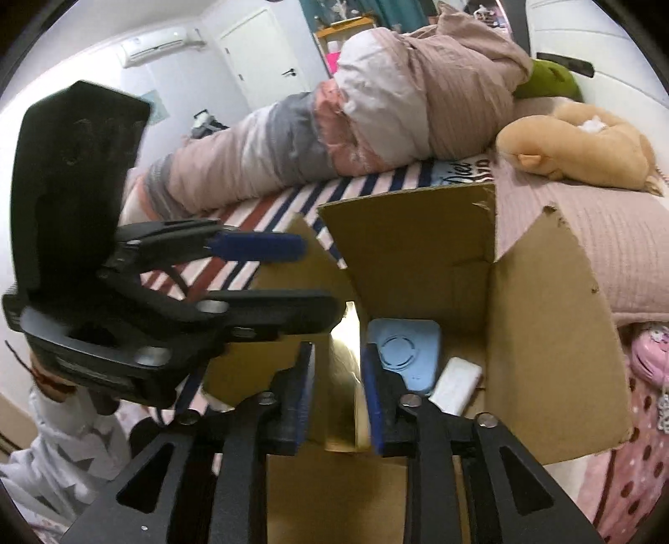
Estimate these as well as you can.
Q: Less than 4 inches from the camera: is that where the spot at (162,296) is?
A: yes
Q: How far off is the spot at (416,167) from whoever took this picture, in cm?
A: 55.1 centimeters
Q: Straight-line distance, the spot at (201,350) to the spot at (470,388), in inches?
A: 8.7 inches
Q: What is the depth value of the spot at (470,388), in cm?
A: 19.7 centimeters
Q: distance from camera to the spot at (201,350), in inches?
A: 2.8 inches
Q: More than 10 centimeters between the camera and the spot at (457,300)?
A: yes
